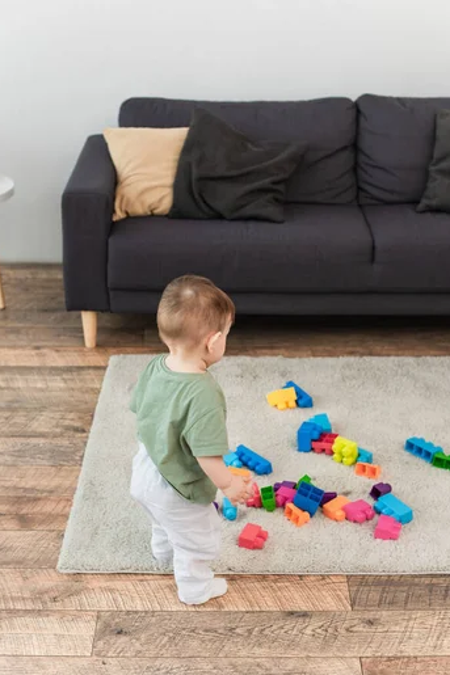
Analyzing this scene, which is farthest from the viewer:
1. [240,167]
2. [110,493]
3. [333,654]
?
[240,167]

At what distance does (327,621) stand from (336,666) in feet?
0.47

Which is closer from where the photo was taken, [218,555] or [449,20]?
[218,555]

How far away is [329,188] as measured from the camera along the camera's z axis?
154 inches

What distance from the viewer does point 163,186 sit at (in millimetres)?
3703

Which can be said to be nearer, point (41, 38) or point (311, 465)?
point (311, 465)

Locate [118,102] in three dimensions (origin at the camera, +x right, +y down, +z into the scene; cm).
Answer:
(-51, -112, 423)

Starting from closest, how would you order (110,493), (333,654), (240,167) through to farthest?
(333,654) < (110,493) < (240,167)

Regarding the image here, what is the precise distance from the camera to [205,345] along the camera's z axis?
205 centimetres

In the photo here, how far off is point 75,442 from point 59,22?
2.11 m

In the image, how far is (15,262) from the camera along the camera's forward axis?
450 centimetres

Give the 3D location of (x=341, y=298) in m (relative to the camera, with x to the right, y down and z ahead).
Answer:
(0.47, -0.16, 3.60)

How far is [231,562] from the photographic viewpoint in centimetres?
245

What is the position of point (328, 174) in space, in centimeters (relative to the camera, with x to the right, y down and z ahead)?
(45, -71, 389)

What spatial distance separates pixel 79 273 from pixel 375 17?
186 centimetres

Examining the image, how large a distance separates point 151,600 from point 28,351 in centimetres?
155

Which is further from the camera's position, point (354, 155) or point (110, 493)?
point (354, 155)

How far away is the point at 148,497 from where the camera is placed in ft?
7.24

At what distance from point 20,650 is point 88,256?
5.58 ft

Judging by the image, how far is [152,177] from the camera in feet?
12.1

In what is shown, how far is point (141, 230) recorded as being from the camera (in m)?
3.54

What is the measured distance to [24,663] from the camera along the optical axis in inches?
84.4
